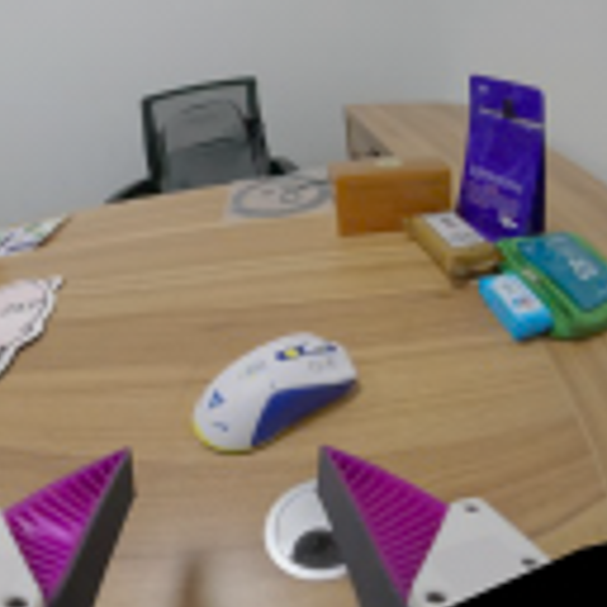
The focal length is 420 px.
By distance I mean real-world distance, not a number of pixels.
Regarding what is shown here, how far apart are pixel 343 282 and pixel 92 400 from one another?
10.40 inches

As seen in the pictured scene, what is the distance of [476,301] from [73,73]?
186.9 centimetres

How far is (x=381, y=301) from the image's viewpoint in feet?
1.280

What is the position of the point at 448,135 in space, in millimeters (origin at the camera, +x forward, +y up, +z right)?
(906, 395, 369)

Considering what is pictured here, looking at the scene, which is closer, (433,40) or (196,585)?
(196,585)

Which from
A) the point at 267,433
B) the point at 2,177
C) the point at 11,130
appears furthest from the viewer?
the point at 2,177

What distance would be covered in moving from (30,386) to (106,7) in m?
1.746

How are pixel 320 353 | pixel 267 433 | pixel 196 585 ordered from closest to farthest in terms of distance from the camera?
pixel 196 585
pixel 267 433
pixel 320 353

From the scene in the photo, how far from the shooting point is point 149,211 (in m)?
0.663

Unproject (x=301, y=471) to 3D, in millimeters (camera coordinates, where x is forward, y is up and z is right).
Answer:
(248, -106, 2)

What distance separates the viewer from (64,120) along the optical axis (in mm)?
1547

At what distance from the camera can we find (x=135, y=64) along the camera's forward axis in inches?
57.20

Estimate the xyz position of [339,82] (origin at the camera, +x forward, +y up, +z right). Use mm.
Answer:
(1573, 916, 190)

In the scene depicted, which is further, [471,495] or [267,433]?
[267,433]

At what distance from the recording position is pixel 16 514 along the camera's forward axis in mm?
83

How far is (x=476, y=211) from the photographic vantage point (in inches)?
18.73

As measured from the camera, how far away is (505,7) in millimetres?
850

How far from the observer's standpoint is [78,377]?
33.0 cm

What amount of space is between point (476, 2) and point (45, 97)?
1.847 meters

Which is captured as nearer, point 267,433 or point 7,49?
point 267,433

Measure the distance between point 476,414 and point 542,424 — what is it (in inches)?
2.20

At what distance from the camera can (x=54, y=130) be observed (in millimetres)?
1562

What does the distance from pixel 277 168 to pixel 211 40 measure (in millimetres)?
754
